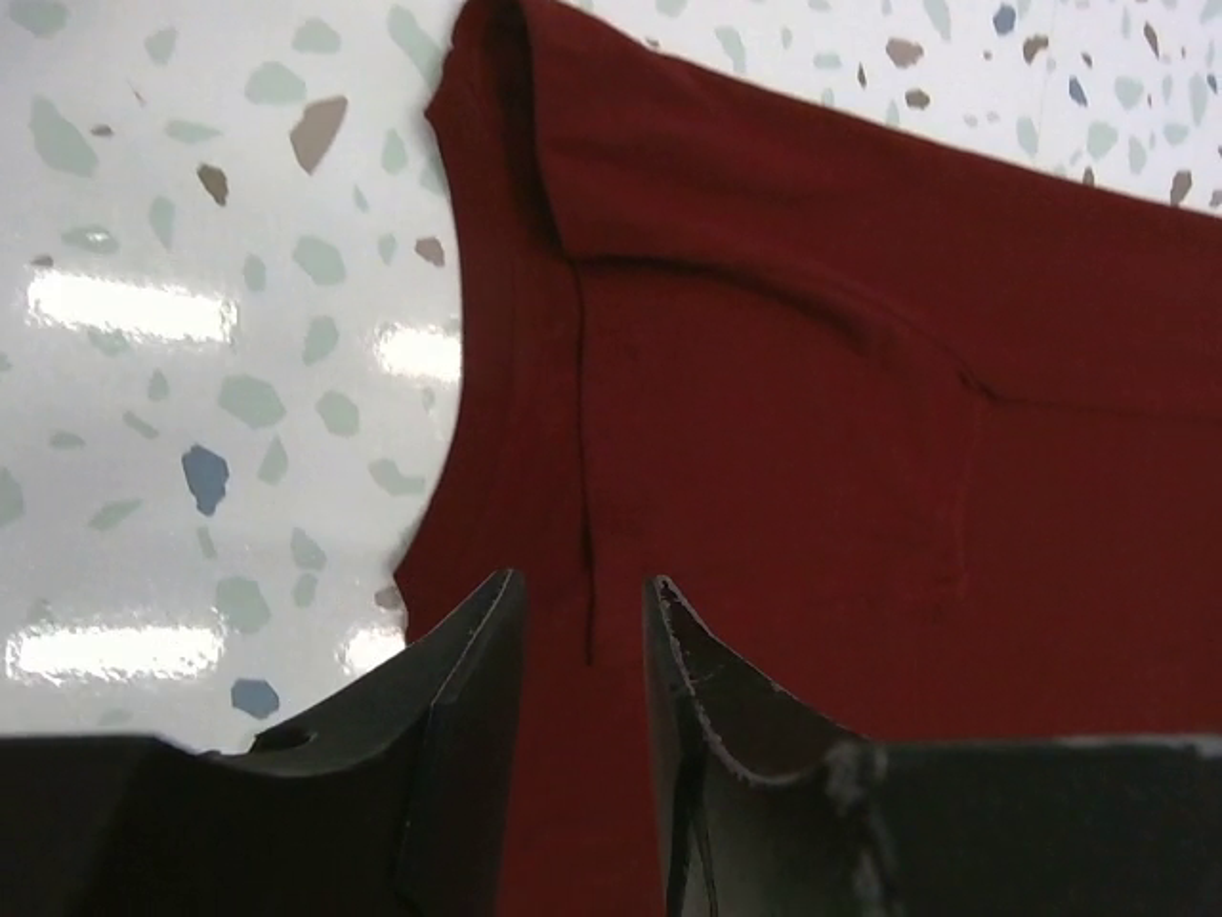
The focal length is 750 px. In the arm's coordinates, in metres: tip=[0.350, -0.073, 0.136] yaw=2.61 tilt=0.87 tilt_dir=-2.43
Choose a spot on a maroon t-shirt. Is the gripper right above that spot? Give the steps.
Maroon t-shirt: at (863, 381)
Spot straight below the gripper: (472, 522)
Gap right in the picture ~ 0.166 m
Gap up in the picture ~ 0.056 m
Picture right, in the arm's axes = (cos(yaw), sin(yaw)) = (cos(2.61), sin(2.61)) = (-0.862, 0.507)
Picture up, in the arm's axes = (-sin(yaw), cos(yaw)) = (-0.507, -0.862)
Move = gap right * picture right + gap up * picture up = 0.166 * (-0.862, 0.507) + 0.056 * (-0.507, -0.862) = (-0.171, 0.036) m
Target = tip + move = (0.350, -0.073) + (-0.171, 0.036) = (0.179, -0.037) m
Length of the move = sqrt((-0.171)**2 + 0.036**2) = 0.175 m
Lined up (within 0.02 m)? 0.175 >= 0.02, so no
